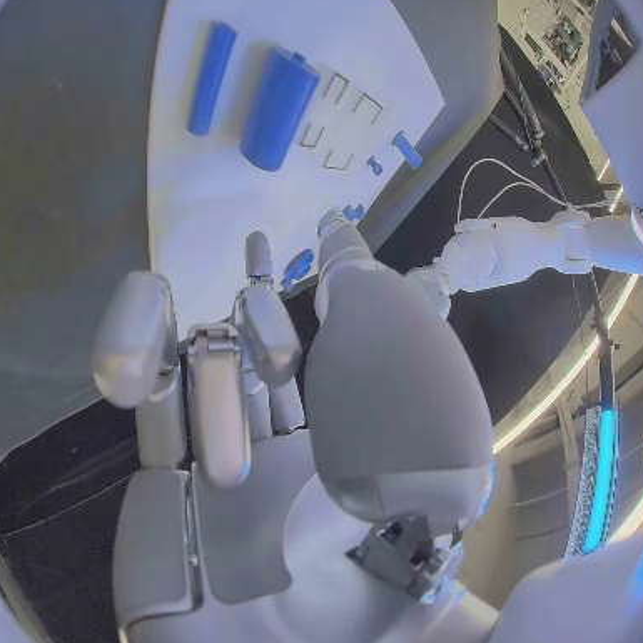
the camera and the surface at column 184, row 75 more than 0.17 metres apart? No.
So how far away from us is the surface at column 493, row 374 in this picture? 0.927 metres.
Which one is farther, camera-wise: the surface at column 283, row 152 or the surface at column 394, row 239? The surface at column 394, row 239.
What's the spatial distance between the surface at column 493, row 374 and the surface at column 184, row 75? 1.291 metres.
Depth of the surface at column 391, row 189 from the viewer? 0.430 metres.
